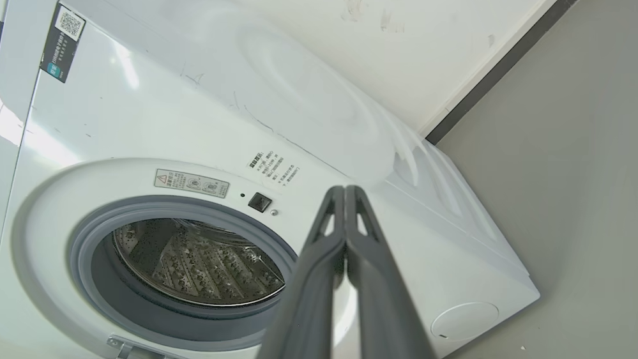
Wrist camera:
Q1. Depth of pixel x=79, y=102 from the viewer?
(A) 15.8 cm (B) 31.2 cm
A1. B

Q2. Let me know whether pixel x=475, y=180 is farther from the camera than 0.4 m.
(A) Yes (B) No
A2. A

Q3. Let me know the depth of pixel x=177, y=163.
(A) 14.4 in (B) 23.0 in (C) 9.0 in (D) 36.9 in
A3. A

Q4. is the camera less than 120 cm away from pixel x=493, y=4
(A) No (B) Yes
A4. B

